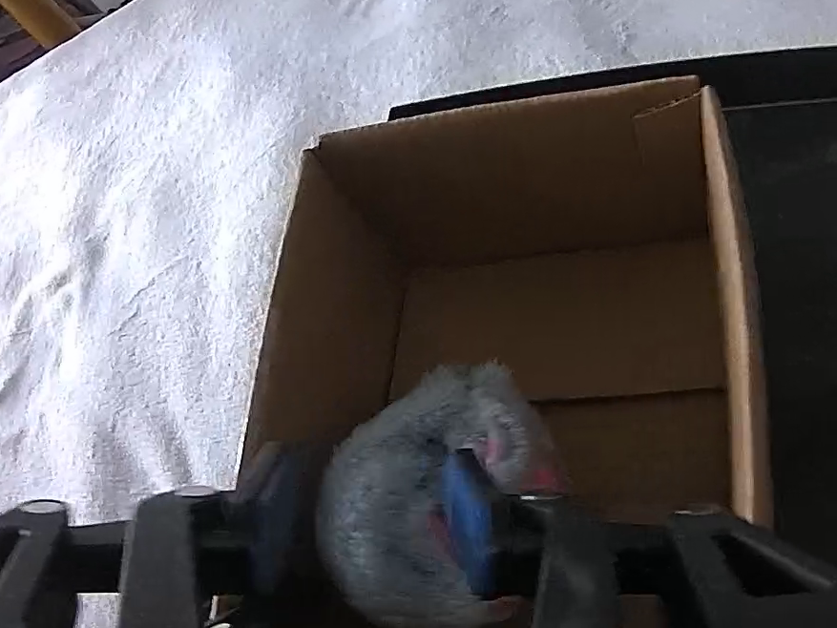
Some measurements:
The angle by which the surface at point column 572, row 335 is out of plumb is 87 degrees.
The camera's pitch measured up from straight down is 37 degrees.
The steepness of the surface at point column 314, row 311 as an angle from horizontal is 88 degrees.
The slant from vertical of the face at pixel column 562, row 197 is 1 degree.
